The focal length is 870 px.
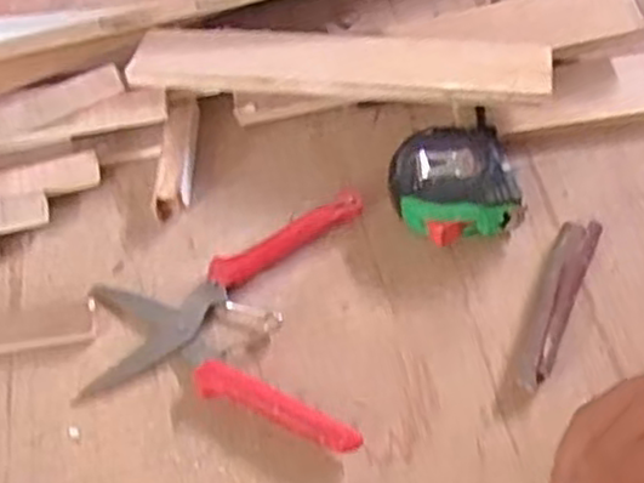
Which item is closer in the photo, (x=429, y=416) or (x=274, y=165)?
(x=429, y=416)

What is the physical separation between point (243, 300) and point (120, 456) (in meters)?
0.11

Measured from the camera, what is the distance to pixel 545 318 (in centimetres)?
48.3

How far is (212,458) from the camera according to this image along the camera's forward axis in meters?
0.47

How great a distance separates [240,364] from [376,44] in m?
0.22

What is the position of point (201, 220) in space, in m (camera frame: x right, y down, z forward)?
(-0.075, -0.013, 0.541)

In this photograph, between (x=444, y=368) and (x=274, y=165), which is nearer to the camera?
(x=444, y=368)

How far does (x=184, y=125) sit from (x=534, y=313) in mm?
244

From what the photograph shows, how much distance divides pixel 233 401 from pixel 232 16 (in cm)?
27.0

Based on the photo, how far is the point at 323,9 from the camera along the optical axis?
1.961 ft

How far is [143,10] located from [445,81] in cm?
20.1

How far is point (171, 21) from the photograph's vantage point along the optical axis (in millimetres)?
578

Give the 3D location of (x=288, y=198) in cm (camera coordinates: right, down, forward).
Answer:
(-2.1, -2.7, 54.4)

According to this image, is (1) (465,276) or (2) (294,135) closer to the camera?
(1) (465,276)

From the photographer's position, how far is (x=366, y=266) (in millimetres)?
520

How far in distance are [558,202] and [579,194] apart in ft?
0.04

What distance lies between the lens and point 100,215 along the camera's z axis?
0.55 m

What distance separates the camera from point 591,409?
1.326 ft

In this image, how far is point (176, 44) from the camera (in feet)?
1.85

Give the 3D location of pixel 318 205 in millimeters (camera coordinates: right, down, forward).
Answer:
(-2, -22, 539)

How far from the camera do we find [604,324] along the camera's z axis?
490mm
